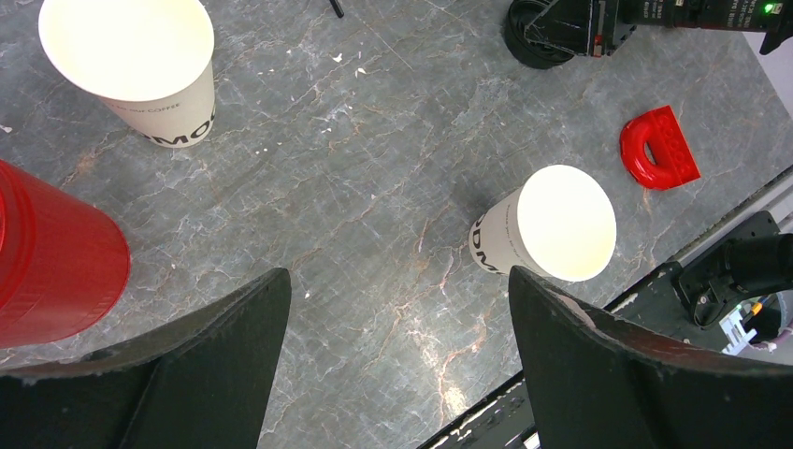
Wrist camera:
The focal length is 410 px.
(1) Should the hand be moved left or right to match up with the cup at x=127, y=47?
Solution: I'm going with left.
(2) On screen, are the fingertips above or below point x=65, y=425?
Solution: In the picture, the fingertips are above point x=65, y=425.
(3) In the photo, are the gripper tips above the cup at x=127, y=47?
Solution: No.
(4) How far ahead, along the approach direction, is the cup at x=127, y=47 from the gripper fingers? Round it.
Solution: Approximately 15 cm.
